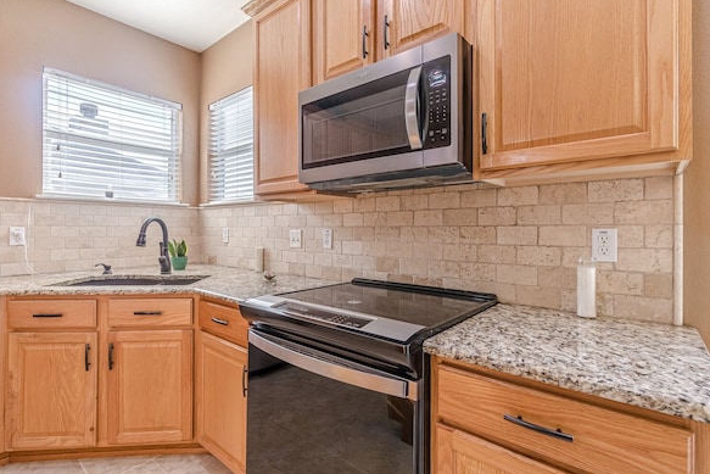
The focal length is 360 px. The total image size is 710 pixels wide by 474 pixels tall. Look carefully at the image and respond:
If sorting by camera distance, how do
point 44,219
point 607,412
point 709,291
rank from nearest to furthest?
point 607,412 < point 709,291 < point 44,219

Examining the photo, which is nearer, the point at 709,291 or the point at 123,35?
the point at 709,291

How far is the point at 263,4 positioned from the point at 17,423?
8.34 feet

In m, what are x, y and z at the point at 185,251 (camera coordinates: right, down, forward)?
(-1.26, 0.11, 2.66)

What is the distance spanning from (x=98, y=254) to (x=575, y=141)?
2.92m

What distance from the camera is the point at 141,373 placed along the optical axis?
6.12 ft

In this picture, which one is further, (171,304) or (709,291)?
(171,304)

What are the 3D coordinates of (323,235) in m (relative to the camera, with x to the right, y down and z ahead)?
(-0.19, -0.01, 2.15)

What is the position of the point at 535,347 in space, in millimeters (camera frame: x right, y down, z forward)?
(468, 287, 922)

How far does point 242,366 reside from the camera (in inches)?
63.8

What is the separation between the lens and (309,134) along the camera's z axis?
1660 millimetres

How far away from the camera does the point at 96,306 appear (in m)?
1.83

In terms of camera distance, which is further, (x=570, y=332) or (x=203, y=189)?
(x=203, y=189)

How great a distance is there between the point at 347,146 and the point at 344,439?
109 centimetres

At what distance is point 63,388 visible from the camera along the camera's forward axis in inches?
72.1

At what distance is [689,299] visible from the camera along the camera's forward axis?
1103 mm

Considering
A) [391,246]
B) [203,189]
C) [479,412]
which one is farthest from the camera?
[203,189]

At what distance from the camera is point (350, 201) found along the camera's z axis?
79.1 inches

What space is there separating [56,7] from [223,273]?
6.78 feet

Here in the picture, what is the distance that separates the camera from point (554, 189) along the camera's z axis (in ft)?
4.38

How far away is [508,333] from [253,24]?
2.12 metres

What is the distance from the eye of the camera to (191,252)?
3.06m

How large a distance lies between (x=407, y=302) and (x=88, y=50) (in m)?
2.81
